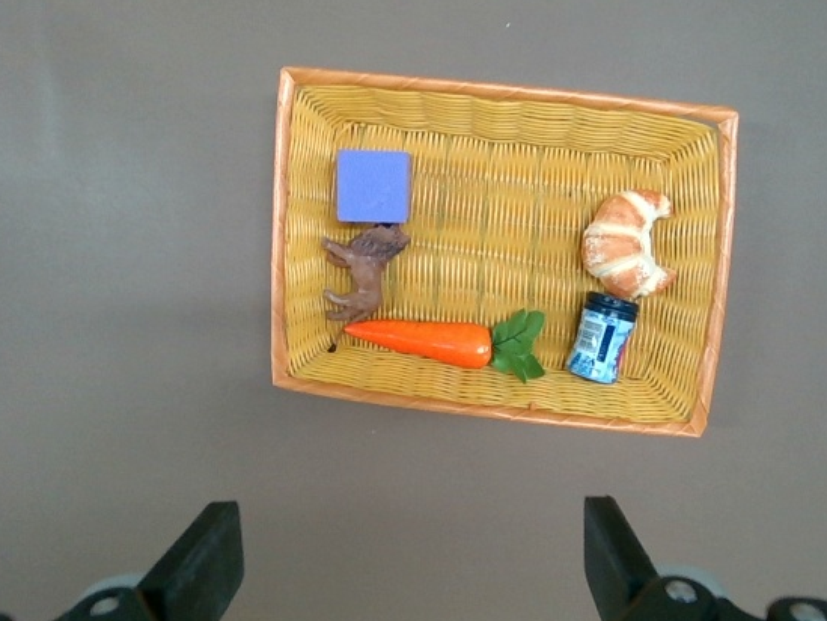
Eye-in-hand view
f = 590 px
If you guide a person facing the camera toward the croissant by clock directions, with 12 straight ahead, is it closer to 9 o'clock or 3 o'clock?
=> 9 o'clock
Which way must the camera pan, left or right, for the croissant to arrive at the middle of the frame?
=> right
